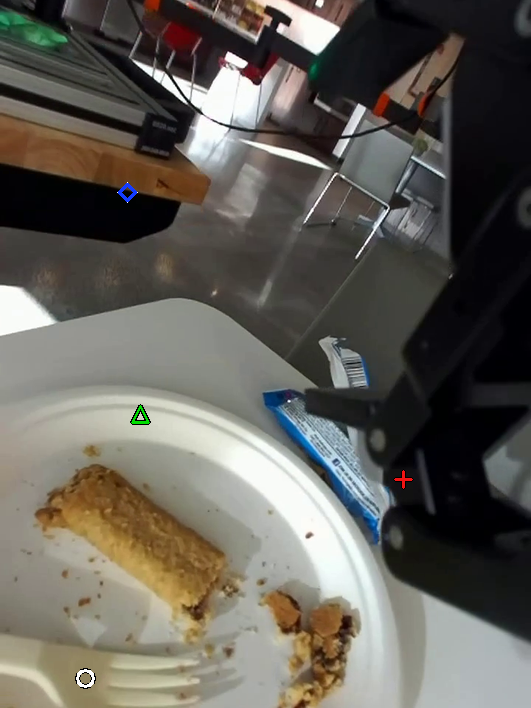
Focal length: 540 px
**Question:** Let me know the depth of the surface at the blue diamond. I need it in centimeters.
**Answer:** 50.4 centimeters

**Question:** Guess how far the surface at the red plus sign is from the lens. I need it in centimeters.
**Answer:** 11.4 centimeters

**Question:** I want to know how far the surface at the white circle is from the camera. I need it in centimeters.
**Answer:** 19.3 centimeters

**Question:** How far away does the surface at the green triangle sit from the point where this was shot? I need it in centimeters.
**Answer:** 30.7 centimeters

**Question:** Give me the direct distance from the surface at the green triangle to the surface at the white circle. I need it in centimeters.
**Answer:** 13.9 centimeters

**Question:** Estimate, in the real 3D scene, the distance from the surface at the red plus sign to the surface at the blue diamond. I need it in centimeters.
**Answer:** 45.6 centimeters

